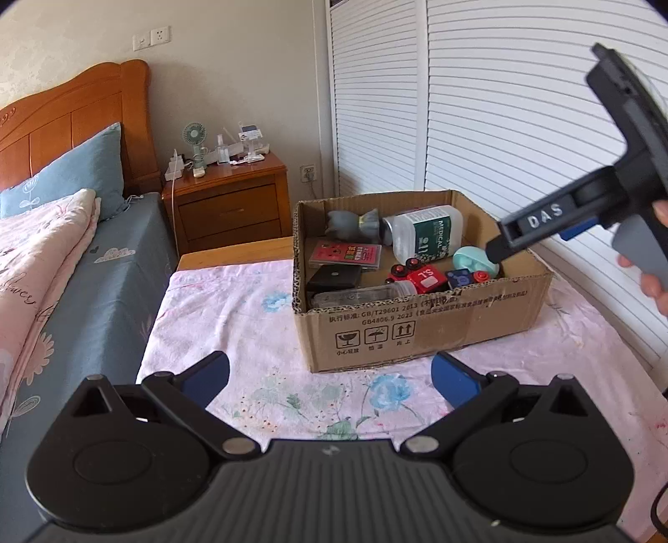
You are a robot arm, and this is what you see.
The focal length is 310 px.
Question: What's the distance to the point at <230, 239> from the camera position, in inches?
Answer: 46.1 inches

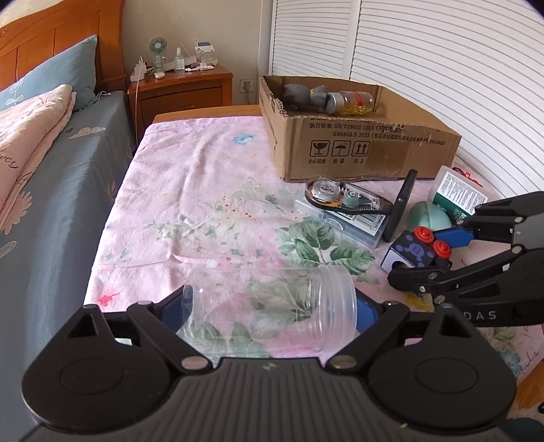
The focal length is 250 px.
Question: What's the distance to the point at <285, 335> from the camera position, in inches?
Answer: 4.5 inches

